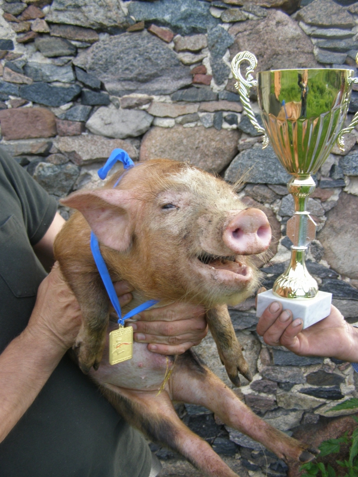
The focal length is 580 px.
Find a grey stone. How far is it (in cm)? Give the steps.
Position in the image: (138, 67)
Opposite edges: (78, 56), (190, 75)
Size in the image = √((190 − 78)² + (75 − 56)²) = 114 px
Real size ≈ 24.3 cm
Depth = focal length × real size ÷ size in the image = 580 × 24.3 ÷ 114 = 123.6 cm
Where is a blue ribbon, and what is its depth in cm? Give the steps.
Position in the image: (96, 245)
Opposite edges: (111, 152), (119, 323)
Size in the image = √((119 − 111)² + (323 − 152)²) = 171 px
Real size ≈ 24.1 cm
Depth = focal length × real size ÷ size in the image = 580 × 24.1 ÷ 171 = 81.7 cm
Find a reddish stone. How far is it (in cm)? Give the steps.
Position in the image: (69, 127)
Opposite edges: (56, 126), (85, 129)
Size in the image = √((85 − 56)² + (129 − 126)²) = 29 px
Real size ≈ 6.3 cm
Depth = focal length × real size ÷ size in the image = 580 × 6.3 ÷ 29 = 126.0 cm
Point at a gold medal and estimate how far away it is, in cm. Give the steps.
Position in the image: (120, 344)
Opposite edges: (116, 364), (126, 327)
Size in the image = √((126 − 116)² + (364 − 327)²) = 38 px
Real size ≈ 5.4 cm
Depth = focal length × real size ÷ size in the image = 580 × 5.4 ÷ 38 = 82.4 cm
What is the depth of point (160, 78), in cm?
125.5
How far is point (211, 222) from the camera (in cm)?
71.7
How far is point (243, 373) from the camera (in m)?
0.956
